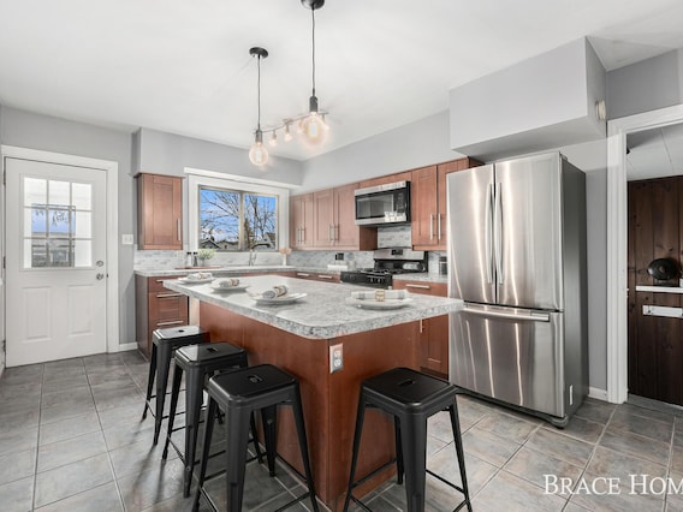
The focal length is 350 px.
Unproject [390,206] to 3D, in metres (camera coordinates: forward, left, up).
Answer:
(4.05, -0.56, 0.57)

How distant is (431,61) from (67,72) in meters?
2.96

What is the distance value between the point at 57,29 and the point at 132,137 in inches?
82.6

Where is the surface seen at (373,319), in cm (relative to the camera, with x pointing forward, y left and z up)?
(129, -12, -23)

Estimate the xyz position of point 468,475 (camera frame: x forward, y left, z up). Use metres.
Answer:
(1.86, -0.67, -1.16)

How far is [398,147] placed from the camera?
410 centimetres

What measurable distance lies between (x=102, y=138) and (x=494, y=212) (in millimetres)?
4370

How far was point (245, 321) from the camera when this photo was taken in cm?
215

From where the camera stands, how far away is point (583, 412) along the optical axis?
8.43 feet

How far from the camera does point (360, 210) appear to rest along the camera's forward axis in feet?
14.7

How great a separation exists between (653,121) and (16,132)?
5.77m

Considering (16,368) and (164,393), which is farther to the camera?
(16,368)

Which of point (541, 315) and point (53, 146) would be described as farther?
point (53, 146)

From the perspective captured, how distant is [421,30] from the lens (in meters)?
2.34

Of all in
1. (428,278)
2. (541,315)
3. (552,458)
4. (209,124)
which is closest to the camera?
(552,458)

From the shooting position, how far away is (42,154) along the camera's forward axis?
3.80 m

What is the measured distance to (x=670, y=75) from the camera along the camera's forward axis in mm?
2536

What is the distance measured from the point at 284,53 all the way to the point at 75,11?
4.22 feet

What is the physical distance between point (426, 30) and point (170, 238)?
361cm

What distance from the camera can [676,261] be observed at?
377cm

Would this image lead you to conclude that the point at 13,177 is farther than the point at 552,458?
Yes

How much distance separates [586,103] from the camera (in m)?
2.38

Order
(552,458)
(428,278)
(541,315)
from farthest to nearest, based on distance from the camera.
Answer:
(428,278) > (541,315) > (552,458)
